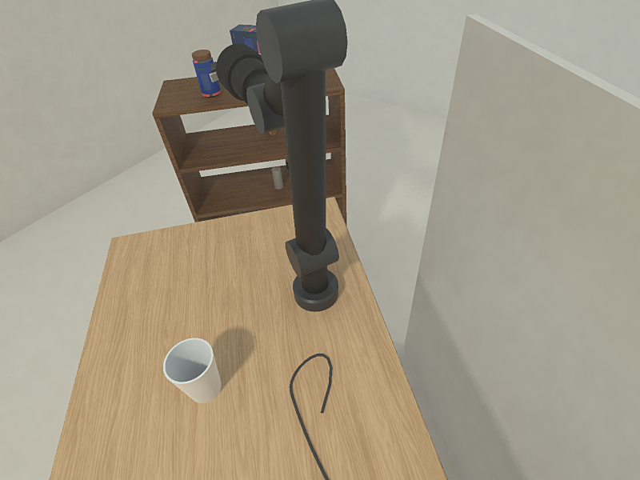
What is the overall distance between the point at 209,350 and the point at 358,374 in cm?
24.9

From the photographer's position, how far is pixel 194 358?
0.62 m

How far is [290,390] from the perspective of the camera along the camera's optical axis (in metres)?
0.62

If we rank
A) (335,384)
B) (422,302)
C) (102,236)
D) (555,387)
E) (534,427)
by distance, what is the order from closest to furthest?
(335,384) < (555,387) < (534,427) < (422,302) < (102,236)

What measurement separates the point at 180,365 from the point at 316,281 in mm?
266

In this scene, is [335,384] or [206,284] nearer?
[335,384]

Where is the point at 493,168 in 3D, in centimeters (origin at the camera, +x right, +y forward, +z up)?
(35.0, 76.4, 14.5)

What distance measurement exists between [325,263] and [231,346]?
0.23 meters

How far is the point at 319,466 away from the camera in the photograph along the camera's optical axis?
54.1 cm

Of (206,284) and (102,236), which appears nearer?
(206,284)

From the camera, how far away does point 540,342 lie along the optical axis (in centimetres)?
72.3

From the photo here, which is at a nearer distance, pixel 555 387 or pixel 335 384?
pixel 335 384

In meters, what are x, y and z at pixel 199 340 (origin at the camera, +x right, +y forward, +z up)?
(-0.189, 0.593, -0.157)

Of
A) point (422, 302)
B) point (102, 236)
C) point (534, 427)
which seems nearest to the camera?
point (534, 427)

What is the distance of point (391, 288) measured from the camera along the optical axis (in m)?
1.90

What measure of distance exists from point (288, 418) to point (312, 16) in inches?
21.64

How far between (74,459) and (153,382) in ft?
0.48

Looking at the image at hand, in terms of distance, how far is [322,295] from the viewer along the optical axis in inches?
28.24

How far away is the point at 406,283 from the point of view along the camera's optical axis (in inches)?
75.43

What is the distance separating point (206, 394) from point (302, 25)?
0.53 meters

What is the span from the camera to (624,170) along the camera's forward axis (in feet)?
1.60

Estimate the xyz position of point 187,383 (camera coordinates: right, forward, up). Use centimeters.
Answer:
(-19.1, 54.5, -20.7)

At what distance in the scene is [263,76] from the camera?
58.2cm
